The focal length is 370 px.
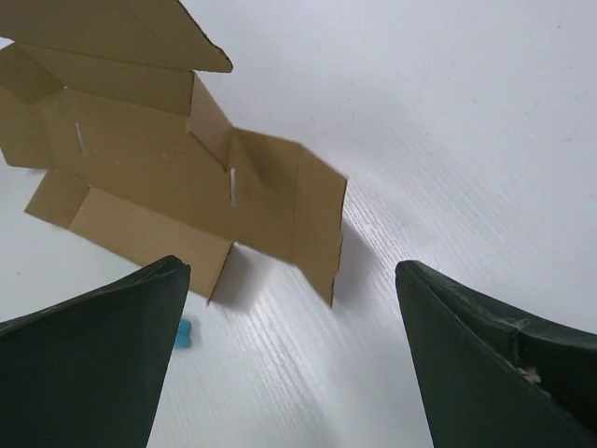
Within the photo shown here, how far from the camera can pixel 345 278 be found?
252mm

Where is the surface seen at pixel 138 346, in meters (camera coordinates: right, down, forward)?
(-0.046, 0.036, 0.105)

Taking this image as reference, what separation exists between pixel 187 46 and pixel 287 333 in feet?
0.606

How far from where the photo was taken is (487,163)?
24.7cm

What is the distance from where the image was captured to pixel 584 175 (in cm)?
22.7

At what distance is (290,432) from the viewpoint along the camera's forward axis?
0.231m

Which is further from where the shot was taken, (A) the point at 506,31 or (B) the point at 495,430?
(A) the point at 506,31

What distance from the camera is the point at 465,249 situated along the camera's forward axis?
0.234 m

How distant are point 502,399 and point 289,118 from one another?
26.9 cm

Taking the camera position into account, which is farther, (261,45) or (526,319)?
(261,45)

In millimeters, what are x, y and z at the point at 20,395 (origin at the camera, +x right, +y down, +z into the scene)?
(-47, 29, 61)

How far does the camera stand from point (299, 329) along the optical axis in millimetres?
250

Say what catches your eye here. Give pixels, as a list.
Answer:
- box [149,168]

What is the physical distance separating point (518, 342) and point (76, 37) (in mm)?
218

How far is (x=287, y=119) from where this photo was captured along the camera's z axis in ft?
1.012

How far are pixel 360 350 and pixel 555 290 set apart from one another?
0.395 feet

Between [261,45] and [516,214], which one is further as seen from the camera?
[261,45]

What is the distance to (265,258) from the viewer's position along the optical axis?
0.901ft
